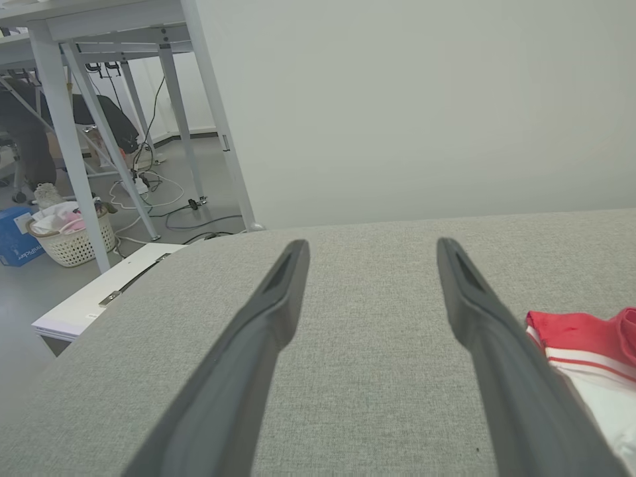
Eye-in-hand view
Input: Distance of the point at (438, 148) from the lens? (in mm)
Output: It's about 605 millimeters away.
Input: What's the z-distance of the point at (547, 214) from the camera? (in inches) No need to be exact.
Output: Depth: 16 inches.
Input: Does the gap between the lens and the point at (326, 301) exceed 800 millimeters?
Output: no
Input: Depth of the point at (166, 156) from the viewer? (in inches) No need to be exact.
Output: I'd say 106 inches.
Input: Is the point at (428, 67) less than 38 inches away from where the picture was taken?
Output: yes
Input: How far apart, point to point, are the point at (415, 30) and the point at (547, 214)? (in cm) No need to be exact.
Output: About 37 centimeters, straight-line.
